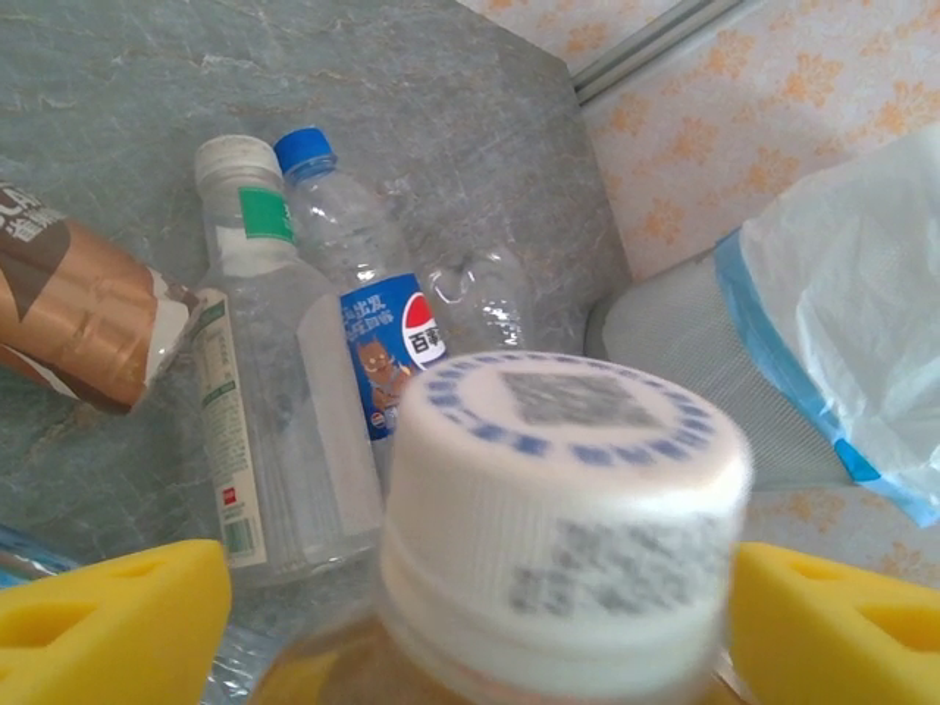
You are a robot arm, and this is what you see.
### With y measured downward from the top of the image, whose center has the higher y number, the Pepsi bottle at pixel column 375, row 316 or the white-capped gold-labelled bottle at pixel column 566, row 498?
the white-capped gold-labelled bottle

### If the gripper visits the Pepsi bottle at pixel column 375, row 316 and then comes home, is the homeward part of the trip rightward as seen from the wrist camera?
yes

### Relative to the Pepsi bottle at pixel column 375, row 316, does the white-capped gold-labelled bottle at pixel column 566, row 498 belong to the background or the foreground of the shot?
the foreground

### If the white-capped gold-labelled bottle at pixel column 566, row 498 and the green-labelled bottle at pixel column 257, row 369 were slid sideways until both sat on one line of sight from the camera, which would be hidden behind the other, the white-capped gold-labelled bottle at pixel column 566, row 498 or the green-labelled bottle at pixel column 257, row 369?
the green-labelled bottle

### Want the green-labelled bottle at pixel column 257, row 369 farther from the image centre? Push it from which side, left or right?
right

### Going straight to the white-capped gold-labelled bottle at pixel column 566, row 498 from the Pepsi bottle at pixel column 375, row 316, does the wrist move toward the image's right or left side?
right

